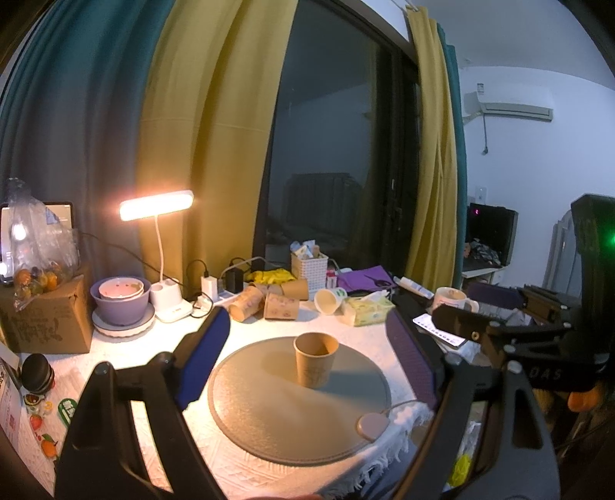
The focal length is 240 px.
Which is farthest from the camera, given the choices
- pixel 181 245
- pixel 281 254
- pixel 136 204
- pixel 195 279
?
pixel 281 254

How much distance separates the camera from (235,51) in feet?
1.466

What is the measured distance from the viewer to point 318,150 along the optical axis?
3.199ft

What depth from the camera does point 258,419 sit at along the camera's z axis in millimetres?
274

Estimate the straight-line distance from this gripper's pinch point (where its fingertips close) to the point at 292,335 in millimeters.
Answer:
427

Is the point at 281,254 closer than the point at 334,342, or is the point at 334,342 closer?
the point at 334,342

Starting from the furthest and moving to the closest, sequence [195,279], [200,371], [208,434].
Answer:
[195,279]
[208,434]
[200,371]

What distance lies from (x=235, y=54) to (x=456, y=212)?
126.4cm

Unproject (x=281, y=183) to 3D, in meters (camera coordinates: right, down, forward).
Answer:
(-0.092, -0.252, 0.882)

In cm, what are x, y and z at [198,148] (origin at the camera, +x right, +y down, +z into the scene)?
(-28.1, -26.4, 53.4)

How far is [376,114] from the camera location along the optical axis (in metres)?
1.222

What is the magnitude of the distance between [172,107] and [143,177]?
0.176 m

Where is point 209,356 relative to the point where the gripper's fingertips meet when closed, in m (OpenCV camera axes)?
(-0.041, 0.012, -0.042)

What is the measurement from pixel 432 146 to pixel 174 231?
49.47 inches

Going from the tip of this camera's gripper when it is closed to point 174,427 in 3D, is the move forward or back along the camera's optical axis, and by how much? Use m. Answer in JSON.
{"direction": "back", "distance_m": 0.087}

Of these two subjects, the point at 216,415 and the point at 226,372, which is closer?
the point at 216,415

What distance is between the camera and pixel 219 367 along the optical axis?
375 mm

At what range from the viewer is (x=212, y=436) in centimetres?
22.7

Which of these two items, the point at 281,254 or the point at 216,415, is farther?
the point at 281,254

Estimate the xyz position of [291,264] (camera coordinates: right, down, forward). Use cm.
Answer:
(-5.3, 5.7, 87.7)

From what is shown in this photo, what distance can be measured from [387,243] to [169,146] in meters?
1.151

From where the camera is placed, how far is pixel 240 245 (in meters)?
0.681

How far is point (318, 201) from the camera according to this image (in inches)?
41.32

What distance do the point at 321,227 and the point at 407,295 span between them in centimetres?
54.6

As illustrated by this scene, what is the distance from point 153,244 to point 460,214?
139.7cm

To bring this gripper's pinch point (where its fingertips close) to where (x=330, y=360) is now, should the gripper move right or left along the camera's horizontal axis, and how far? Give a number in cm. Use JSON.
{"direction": "right", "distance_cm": 3.9}

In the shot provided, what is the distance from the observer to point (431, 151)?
1.064 metres
